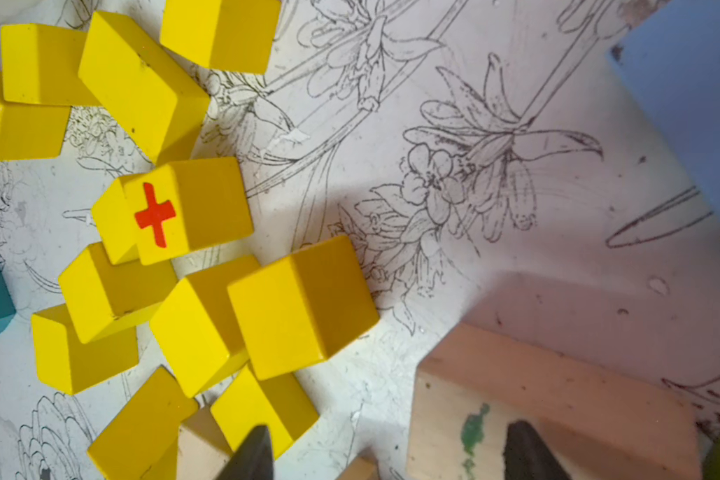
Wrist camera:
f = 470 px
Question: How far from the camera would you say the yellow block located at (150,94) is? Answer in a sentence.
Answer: The yellow block located at (150,94) sits about 0.178 m away.

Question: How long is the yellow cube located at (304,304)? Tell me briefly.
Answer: 0.040 m end to end.

